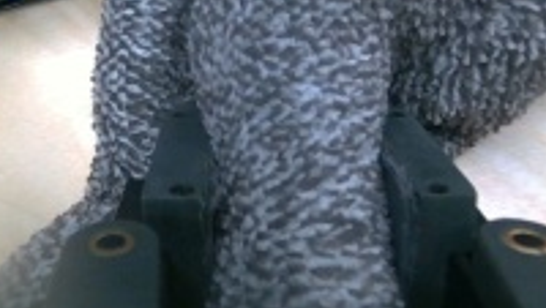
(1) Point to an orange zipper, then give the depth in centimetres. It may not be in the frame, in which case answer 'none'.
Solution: none
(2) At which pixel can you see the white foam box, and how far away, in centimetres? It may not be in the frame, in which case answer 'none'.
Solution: none
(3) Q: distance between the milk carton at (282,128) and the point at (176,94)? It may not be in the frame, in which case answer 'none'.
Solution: none
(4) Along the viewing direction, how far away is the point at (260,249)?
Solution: approximately 6.3 cm
